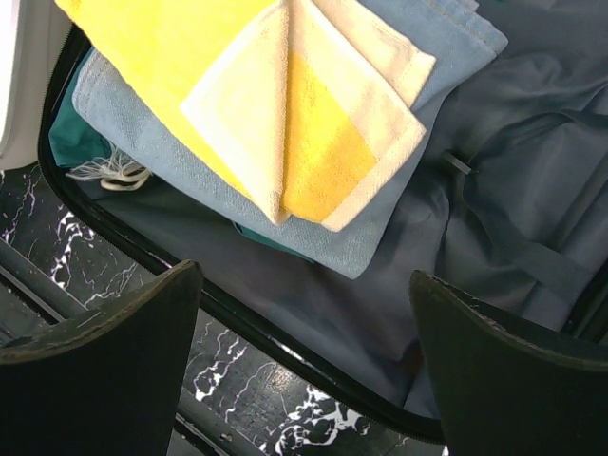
Given the spot at pixel x=238, y=16 and the spot at pixel x=301, y=251, return the one farther from the camera.
spot at pixel x=301, y=251
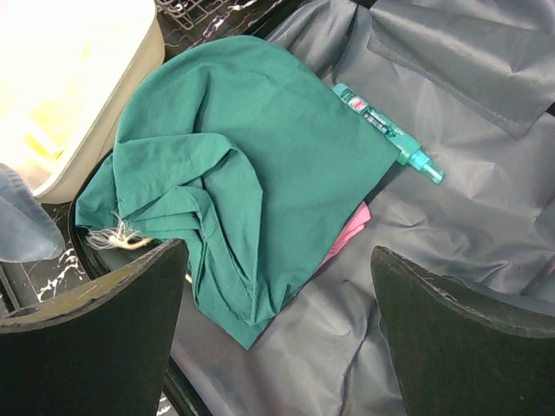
Given the spot at pixel x=47, y=35 and the spot at pixel x=512, y=17, return the one farther from the camera.
spot at pixel x=47, y=35
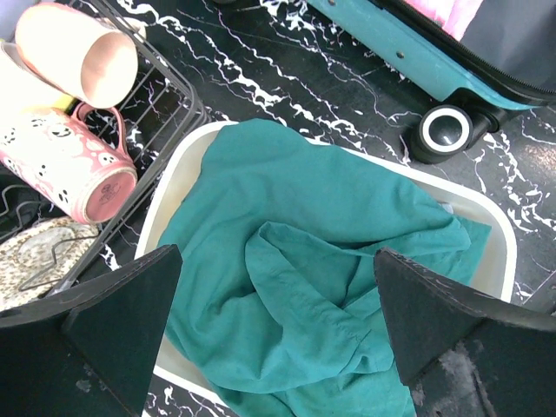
Given the spot at pixel x=232, y=397 and the spot at pixel x=111, y=142, return the one farther from the camera.
spot at pixel x=111, y=142
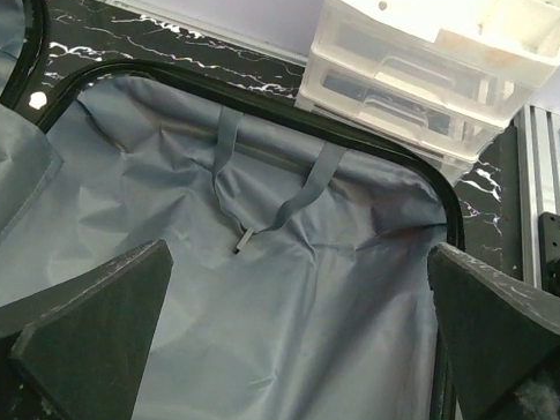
Given the spot at pixel x=288, y=395 and the spot at pixel x=505, y=132, return the one farther from the camera.
spot at pixel x=505, y=132
